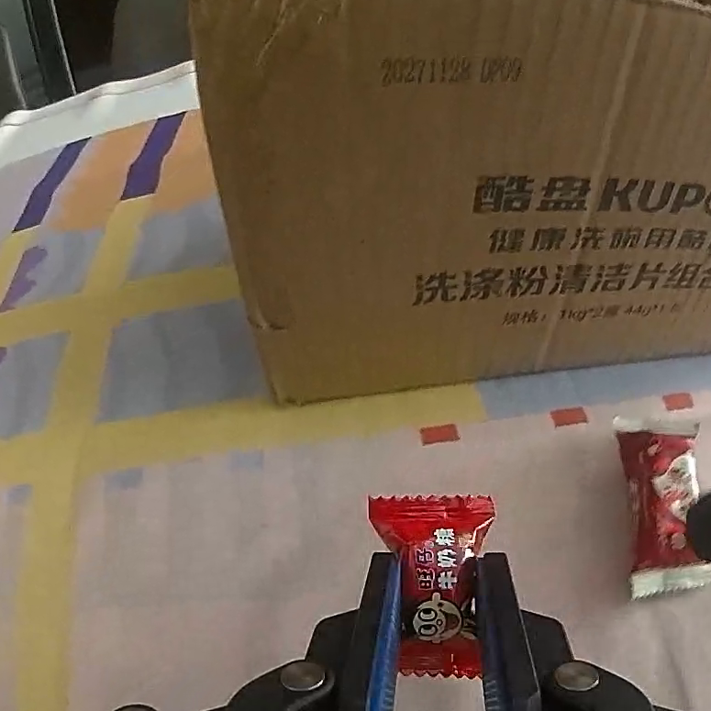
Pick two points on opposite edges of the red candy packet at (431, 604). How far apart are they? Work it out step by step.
Physical size ≈ 4.2 cm
Endpoints: (431, 496), (431, 675)
Size in pixels = 675 - 496 = 179 px
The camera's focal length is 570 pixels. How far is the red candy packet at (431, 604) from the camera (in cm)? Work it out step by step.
Depth = focal length · physical size / size in pixels = 570 · 4.2 / 179 = 13.4 cm
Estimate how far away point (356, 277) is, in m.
0.160
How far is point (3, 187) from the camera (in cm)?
32.6
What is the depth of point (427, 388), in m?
0.217
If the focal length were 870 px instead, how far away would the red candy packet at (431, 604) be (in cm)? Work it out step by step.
Depth = focal length · physical size / size in pixels = 870 · 4.2 / 179 = 20.4 cm
